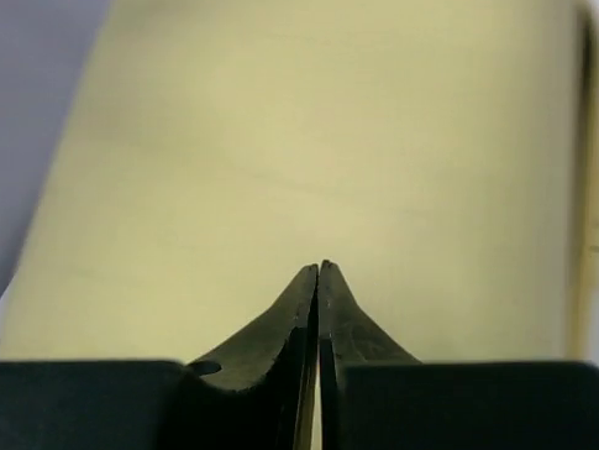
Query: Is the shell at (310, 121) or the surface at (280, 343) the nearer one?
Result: The surface at (280, 343) is closer.
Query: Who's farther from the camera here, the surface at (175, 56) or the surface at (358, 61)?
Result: Probably the surface at (175, 56).
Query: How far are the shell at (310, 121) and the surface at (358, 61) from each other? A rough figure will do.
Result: About 4cm apart.
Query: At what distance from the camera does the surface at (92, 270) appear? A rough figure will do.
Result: Depth: 32cm.
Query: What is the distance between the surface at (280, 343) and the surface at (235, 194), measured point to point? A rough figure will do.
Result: Looks like 20cm.
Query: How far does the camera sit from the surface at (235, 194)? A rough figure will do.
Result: The surface at (235, 194) sits about 28cm away.
